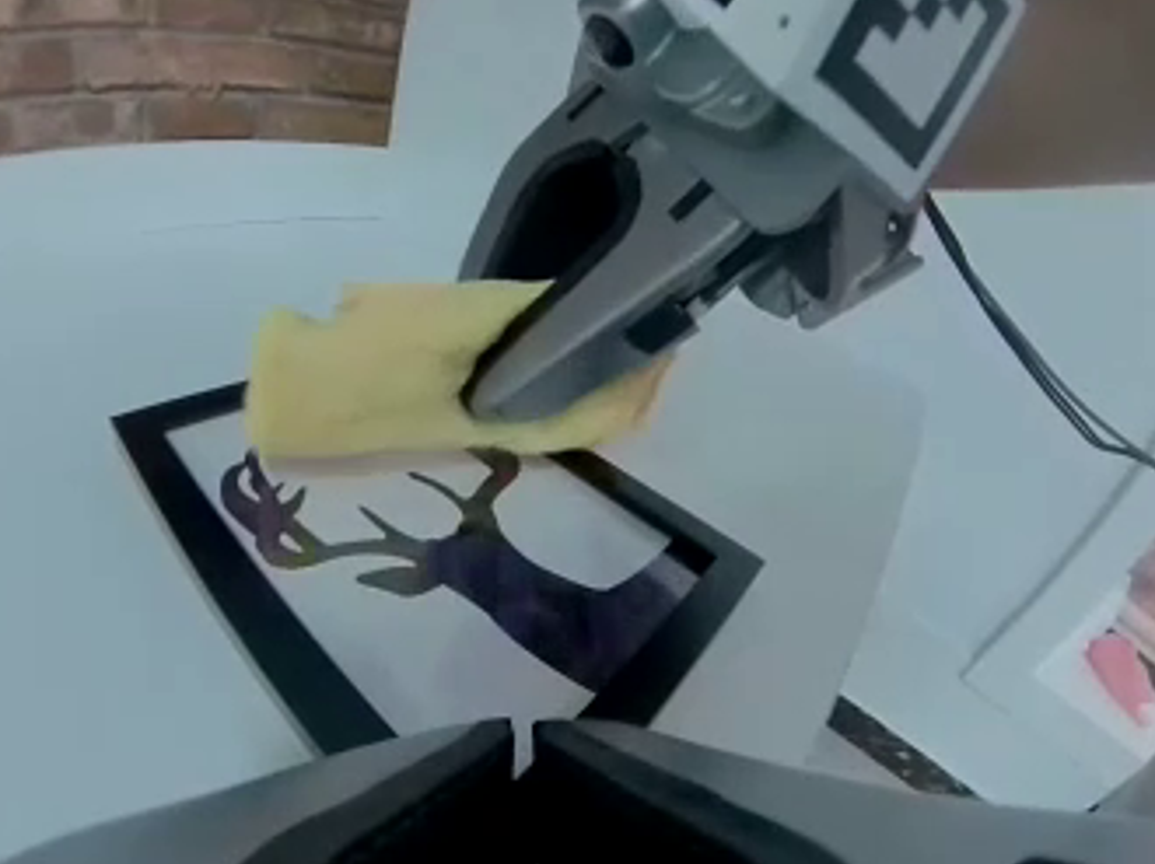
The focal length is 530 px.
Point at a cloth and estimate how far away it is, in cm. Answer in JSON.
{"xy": [358, 379], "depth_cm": 15.0}
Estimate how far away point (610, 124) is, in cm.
14.9
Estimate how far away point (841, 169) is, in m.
0.098
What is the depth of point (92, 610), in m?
0.116
